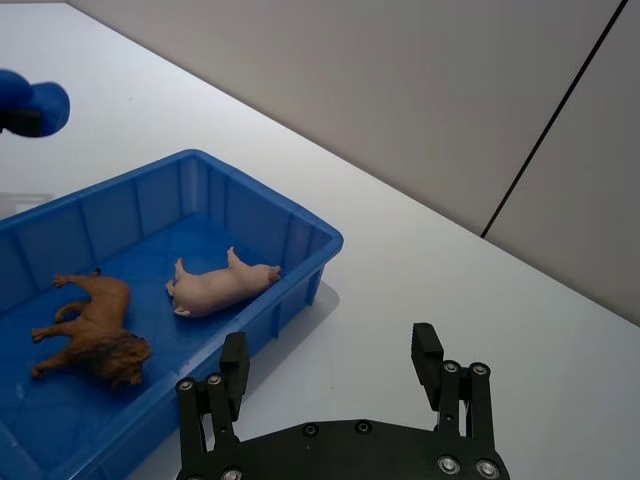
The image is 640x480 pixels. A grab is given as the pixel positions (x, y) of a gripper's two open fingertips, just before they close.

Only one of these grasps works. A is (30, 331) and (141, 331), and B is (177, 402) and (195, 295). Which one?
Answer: A

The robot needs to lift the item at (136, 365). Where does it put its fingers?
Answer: [[14, 353], [147, 330]]

